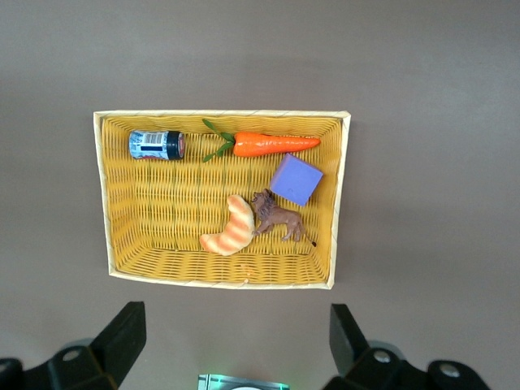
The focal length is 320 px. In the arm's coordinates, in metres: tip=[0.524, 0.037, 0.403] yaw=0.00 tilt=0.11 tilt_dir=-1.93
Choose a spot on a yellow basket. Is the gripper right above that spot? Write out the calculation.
Yellow basket: pixel (104, 196)
Where the gripper would land: (262, 180)
Error right in the image ≈ -0.254 m
Error up in the image ≈ -0.012 m
Image right, in the arm's axes = (cos(yaw), sin(yaw)) = (cos(0.00), sin(0.00)) = (1.000, 0.000)
Image up, in the arm's axes = (-sin(yaw), cos(yaw)) = (0.000, 1.000)
Move = error right × image right + error up × image up = -0.254 × (1.000, 0.000) + (-0.012) × (0.000, 1.000) = (-0.254, -0.012) m
Goal = tip + move = (0.524, 0.037) + (-0.254, -0.012) = (0.270, 0.025) m
Distance to move = √((-0.254)² + (-0.012)²) = 0.254 m
Lined up (within 0.02 m)? 0.254 ≥ 0.02, so no
